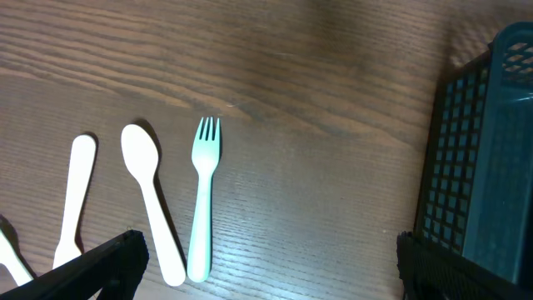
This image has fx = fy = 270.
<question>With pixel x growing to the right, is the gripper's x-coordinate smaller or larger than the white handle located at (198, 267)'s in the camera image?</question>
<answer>Larger.</answer>
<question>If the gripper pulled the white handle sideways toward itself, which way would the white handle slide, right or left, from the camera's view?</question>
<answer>Right.</answer>
